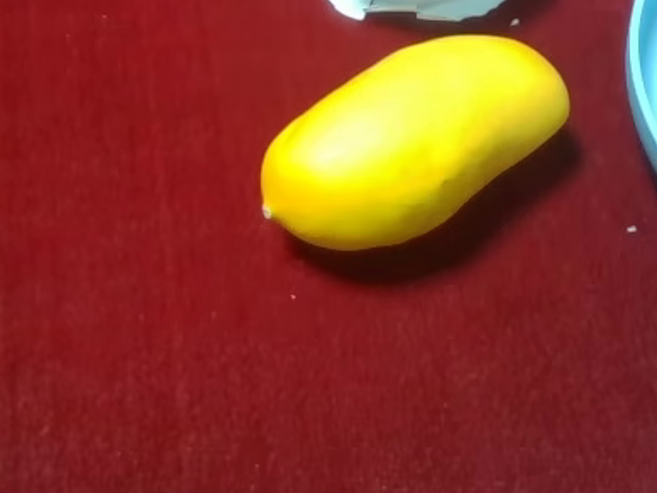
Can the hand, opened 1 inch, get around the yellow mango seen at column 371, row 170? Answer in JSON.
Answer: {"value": false}
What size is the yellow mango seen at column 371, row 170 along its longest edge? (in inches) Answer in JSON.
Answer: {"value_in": 4.4}
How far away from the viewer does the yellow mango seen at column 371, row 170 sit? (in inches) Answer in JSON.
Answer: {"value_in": 13.4}
